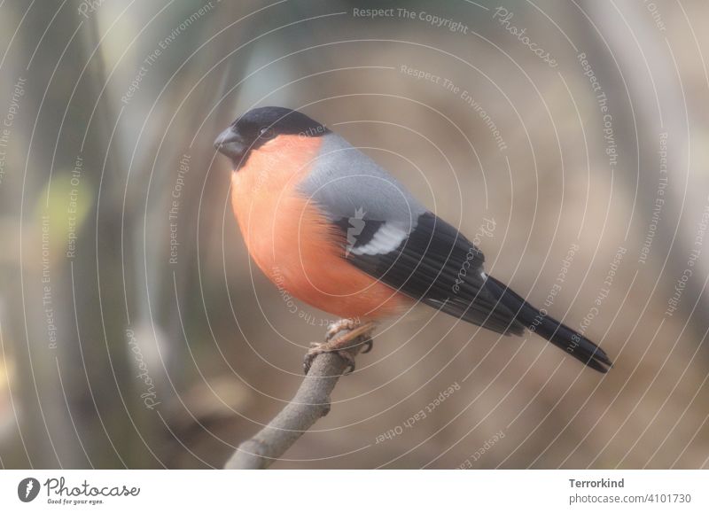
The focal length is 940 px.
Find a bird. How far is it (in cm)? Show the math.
Pixel: (361, 239)
Edges: (214, 146), (603, 372)
Span in the image = sqrt((603 - 214)^2 + (372 - 146)^2) = 450 px
Actual span ≈ 15.5 cm
Depth = focal length * actual span / span in the image = 940 * 15.5 / 450 = 32.4 cm
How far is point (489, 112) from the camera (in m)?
0.330
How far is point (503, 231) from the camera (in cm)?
33.1
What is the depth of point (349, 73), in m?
0.326
